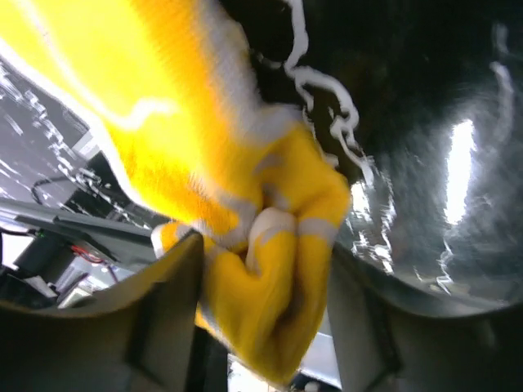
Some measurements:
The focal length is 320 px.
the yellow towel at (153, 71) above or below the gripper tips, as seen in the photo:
above
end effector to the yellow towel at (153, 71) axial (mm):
13
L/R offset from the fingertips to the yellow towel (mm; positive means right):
-33
